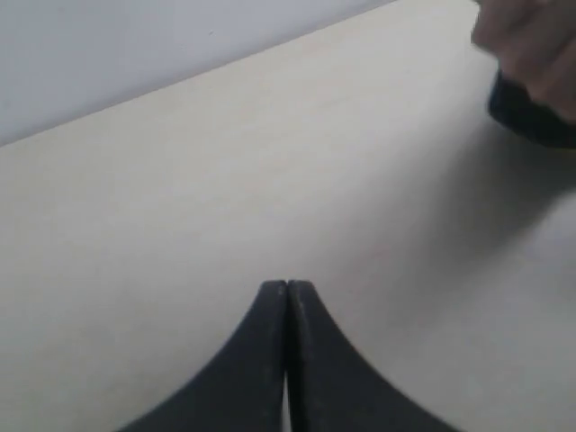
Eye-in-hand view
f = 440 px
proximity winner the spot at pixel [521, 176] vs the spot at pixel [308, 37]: The spot at pixel [521, 176].
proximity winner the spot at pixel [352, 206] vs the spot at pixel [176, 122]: The spot at pixel [352, 206].
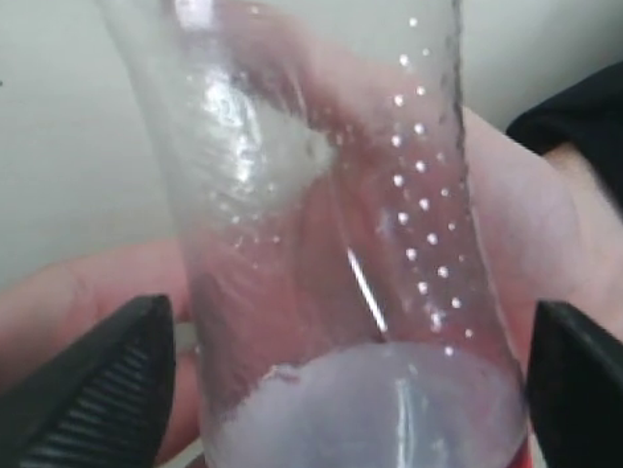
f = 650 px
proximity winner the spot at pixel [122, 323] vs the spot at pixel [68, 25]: The spot at pixel [122, 323].
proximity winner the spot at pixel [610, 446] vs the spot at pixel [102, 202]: The spot at pixel [610, 446].
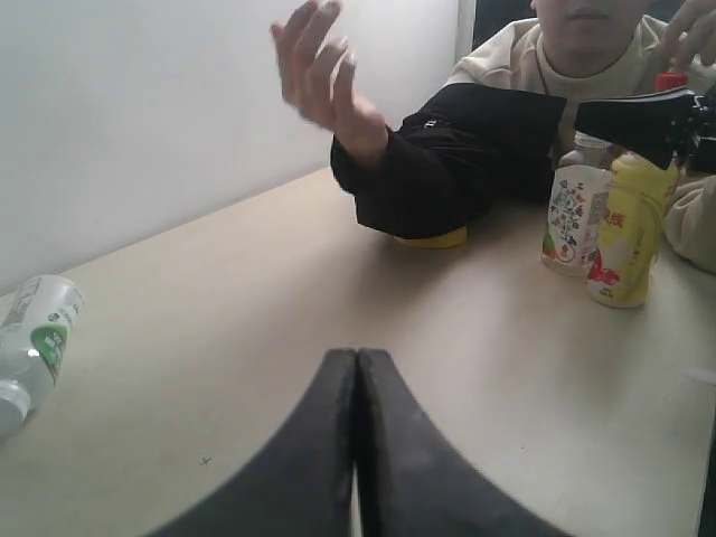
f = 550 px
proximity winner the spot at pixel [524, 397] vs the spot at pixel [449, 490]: The spot at pixel [449, 490].
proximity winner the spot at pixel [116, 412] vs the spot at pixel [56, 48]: The spot at pixel [116, 412].
